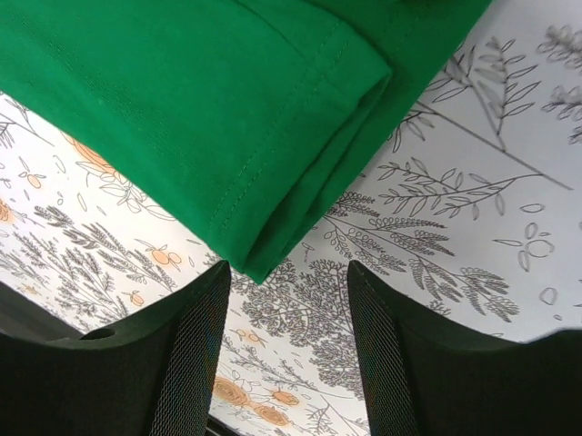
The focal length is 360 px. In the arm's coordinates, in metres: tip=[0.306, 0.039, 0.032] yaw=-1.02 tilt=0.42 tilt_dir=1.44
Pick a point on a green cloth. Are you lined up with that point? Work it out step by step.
Green cloth: pixel (243, 111)
Spot straight below the gripper: (295, 254)
Error right in the picture: about -0.024 m
Error up in the picture: about 0.058 m
Picture right, in the arm's axes = (cos(yaw), sin(yaw)) = (cos(-1.02), sin(-1.02)) = (0.523, -0.852)
Picture up, in the arm's axes = (-sin(yaw), cos(yaw)) = (0.852, 0.523)
Move = error right * picture right + error up * picture up = -0.024 * (0.523, -0.852) + 0.058 * (0.852, 0.523) = (0.037, 0.051) m
Target = tip + move = (0.306, 0.039) + (0.037, 0.051) = (0.343, 0.090) m
Distance to move = sqrt(0.037^2 + 0.051^2) = 0.063 m
Lined up (within 0.02 m)? 0.063 >= 0.02, so no
